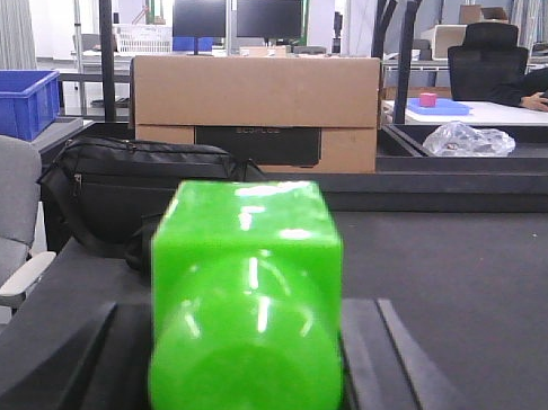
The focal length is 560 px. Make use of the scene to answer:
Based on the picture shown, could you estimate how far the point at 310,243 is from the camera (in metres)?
0.087

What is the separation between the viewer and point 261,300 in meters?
0.079

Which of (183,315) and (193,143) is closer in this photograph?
(183,315)

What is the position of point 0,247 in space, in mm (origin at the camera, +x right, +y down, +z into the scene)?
(-628, 98, 1252)

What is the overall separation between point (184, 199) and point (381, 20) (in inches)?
76.57

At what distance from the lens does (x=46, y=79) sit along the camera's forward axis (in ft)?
5.677

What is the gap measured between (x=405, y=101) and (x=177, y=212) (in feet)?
6.688

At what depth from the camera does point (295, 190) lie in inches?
4.21

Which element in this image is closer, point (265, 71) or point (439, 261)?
point (439, 261)

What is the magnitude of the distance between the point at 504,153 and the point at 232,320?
6.078ft

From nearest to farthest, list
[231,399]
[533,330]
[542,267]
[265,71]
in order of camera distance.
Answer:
[231,399], [533,330], [542,267], [265,71]

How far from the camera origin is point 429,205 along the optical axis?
1085mm

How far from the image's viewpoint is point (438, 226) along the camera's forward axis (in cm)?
102.0

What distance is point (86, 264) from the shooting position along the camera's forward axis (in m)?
0.839

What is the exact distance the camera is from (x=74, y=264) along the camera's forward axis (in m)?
0.840

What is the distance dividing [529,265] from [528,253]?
0.048 metres

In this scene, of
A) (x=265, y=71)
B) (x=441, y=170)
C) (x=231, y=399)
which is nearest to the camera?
(x=231, y=399)

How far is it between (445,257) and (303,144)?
1.069 feet

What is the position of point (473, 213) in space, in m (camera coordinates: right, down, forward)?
(0.376, 0.015, 1.090)

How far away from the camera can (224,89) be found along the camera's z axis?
1.008 meters

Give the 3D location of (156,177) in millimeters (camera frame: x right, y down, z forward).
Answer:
(-191, -45, 888)

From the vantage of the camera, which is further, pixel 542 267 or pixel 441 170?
pixel 441 170

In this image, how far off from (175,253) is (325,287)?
24 millimetres
